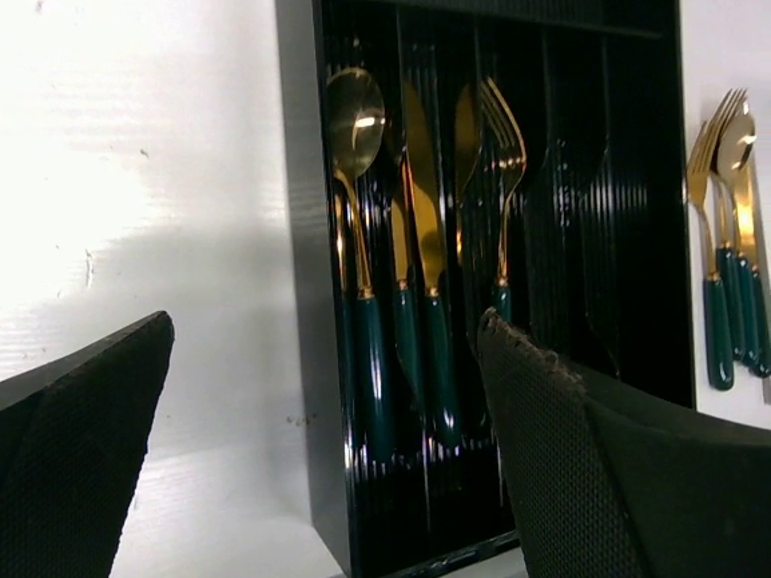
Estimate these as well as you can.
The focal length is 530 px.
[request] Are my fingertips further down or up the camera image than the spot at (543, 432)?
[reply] In the camera image, the fingertips appear further up.
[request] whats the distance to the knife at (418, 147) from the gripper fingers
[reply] About 14.7 centimetres straight-line.
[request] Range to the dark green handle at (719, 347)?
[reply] Close to 36.9 centimetres.
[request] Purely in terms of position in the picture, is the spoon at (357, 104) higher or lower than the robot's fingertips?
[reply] The spoon at (357, 104) is higher in the picture.
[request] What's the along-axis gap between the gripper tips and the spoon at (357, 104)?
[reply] That'd be 11.5 centimetres.
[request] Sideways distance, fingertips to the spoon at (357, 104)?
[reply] Just about 1.1 centimetres right.
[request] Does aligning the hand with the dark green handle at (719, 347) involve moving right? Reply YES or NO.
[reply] YES.
